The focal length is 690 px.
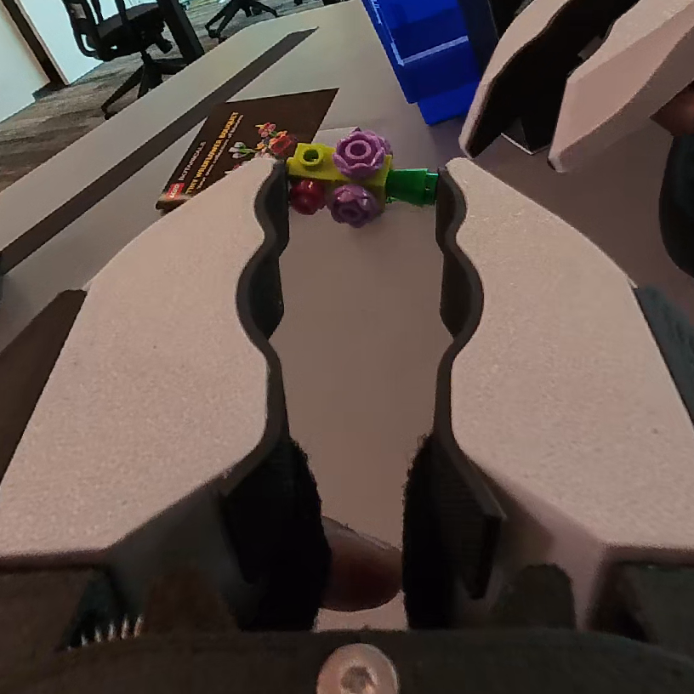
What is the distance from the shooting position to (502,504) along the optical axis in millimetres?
72

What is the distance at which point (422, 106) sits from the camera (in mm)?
416

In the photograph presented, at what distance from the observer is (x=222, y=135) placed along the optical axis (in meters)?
0.485

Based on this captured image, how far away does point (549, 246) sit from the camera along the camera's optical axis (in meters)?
0.099

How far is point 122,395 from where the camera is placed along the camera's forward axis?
8.1 centimetres

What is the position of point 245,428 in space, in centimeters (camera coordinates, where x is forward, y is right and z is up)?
(7.7, -1.1, -0.7)

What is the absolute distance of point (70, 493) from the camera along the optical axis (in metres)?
0.072

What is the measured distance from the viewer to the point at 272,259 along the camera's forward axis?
0.333 feet

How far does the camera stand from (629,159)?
31.8 cm

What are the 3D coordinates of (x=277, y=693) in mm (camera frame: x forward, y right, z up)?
(55, -5, -24)

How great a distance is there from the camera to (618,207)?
29.3 centimetres
